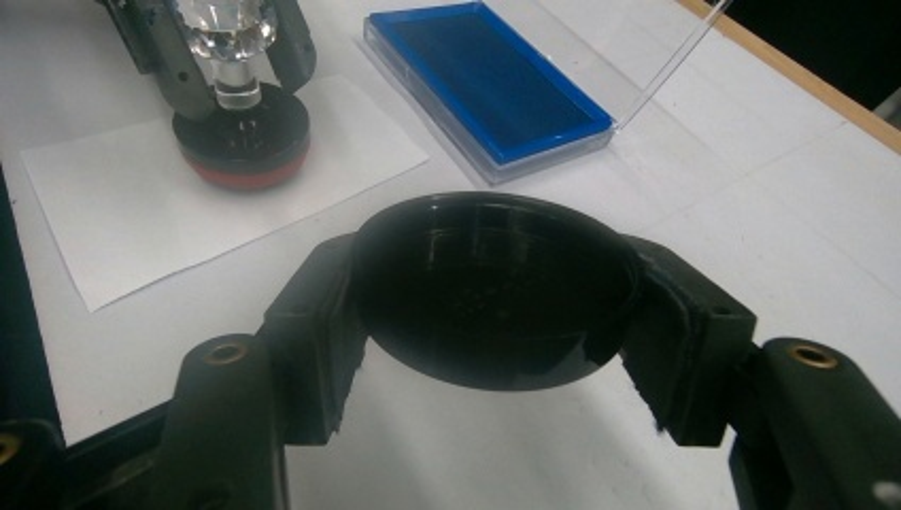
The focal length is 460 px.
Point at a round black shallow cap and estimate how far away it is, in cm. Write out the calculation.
Location: (245, 145)
Edge pixels: (190, 163), (309, 119)
Size in the image = √((309 - 190)² + (163 - 119)²) = 127 px
True size ≈ 4.8 cm
Distance from the camera = focal length × true size / size in the image = 460 × 4.8 / 127 = 17.4 cm
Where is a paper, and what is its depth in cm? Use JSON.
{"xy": [141, 219], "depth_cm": 17.8}
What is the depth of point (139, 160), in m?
0.195
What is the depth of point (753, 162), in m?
0.290
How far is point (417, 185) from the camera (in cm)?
21.7
